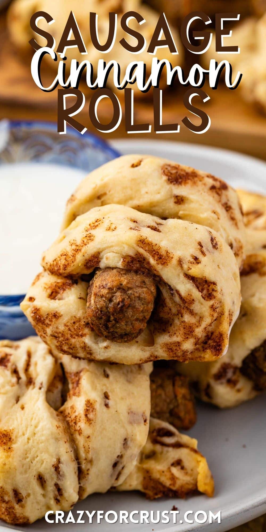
To pick up the cooked sausage link near (120, 303), how wide is it across?
[A] 40 mm
[B] 22 mm
B

In this image, is the baked pastry roll near (150, 262) narrower than 98 mm?
[A] Yes
[B] No
A

Quick one: depth of the baked pastry roll near (150, 262)?
[A] 293 mm
[B] 142 mm
A

I want to know how far the cooked sausage link near (120, 303) is from the camera.
[A] 160 mm
[B] 898 mm
[C] 284 mm
[D] 505 mm
C

